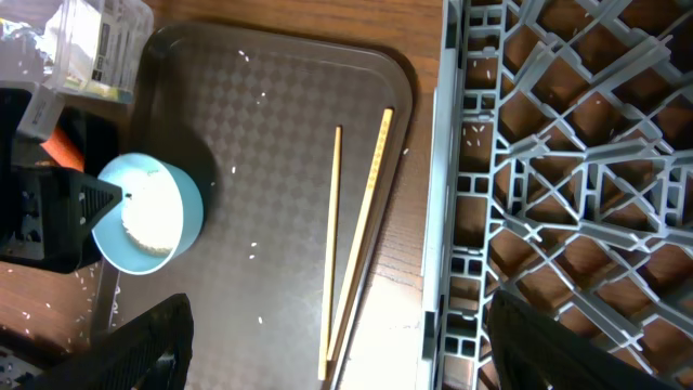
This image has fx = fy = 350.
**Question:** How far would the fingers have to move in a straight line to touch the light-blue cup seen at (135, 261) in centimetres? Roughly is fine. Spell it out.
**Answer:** thirty-five centimetres

